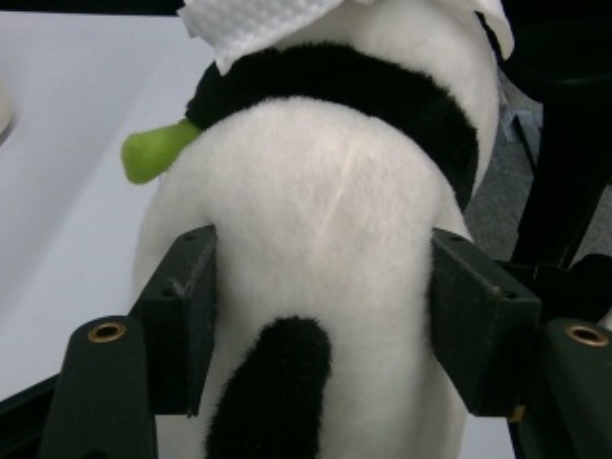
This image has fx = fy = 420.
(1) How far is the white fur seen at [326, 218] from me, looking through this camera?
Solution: Maybe 9 cm.
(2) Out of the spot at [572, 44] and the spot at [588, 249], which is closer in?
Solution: The spot at [572, 44], it seems.
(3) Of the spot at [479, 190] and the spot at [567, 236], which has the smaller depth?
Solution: The spot at [567, 236] is closest.
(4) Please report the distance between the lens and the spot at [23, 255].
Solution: Close to 24 cm.
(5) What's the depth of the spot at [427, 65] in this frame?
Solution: The camera is 12 cm from the spot at [427, 65].
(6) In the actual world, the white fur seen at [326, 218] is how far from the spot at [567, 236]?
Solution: roughly 47 cm
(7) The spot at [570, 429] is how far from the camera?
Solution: 5 cm.
